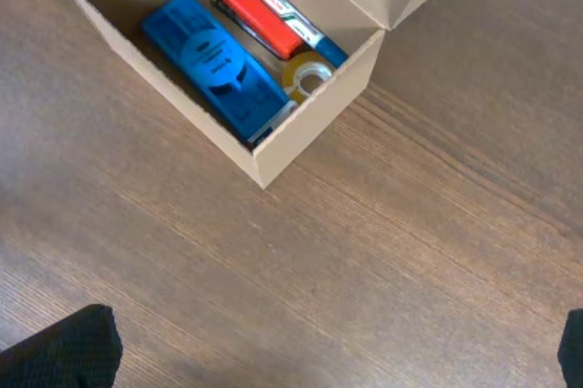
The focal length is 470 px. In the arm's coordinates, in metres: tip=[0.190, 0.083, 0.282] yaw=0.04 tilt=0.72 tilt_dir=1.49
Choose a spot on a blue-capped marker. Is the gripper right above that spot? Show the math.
Blue-capped marker: at (293, 17)
Spot straight below the gripper: (306, 301)
Offset right in the image ≈ -0.018 m
Offset up in the image ≈ 0.234 m
Image right, in the arm's axes = (cos(yaw), sin(yaw)) = (cos(0.04), sin(0.04)) = (0.999, 0.040)
Image up, in the arm's axes = (-sin(yaw), cos(yaw)) = (-0.040, 0.999)
Move = offset right × image right + offset up × image up = -0.018 × (0.999, 0.040) + 0.234 × (-0.040, 0.999) = (-0.027, 0.233) m
New position = tip + move = (0.190, 0.083) + (-0.027, 0.233) = (0.163, 0.316) m
Length of the move = √((-0.027)² + 0.233²) = 0.235 m
Lined up (within 0.02 m)? 0.235 ≥ 0.02, so no
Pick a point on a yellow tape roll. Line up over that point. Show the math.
Yellow tape roll: at (309, 66)
Spot straight below the gripper: (306, 301)
Offset right in the image ≈ -0.003 m
Offset up in the image ≈ 0.201 m
Image right, in the arm's axes = (cos(yaw), sin(yaw)) = (cos(0.04), sin(0.04)) = (0.999, 0.040)
Image up, in the arm's axes = (-sin(yaw), cos(yaw)) = (-0.040, 0.999)
Move = offset right × image right + offset up × image up = -0.003 × (0.999, 0.040) + 0.201 × (-0.040, 0.999) = (-0.011, 0.201) m
New position = tip + move = (0.190, 0.083) + (-0.011, 0.201) = (0.179, 0.284) m
Length of the move = √((-0.011)² + 0.201²) = 0.201 m
Lined up to begin with (within 0.02 m)? 0.201 ≥ 0.02, so no
